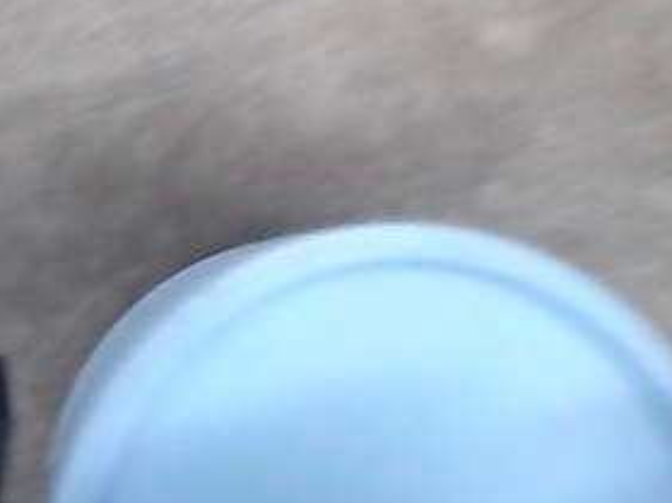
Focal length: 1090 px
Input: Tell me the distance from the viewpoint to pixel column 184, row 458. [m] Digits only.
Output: 0.088
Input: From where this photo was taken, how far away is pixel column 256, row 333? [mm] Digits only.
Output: 90
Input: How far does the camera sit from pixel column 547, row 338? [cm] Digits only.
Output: 9.3
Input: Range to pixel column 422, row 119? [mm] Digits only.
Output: 209
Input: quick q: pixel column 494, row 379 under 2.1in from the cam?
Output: nope
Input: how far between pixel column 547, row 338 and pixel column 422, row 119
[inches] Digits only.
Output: 4.8
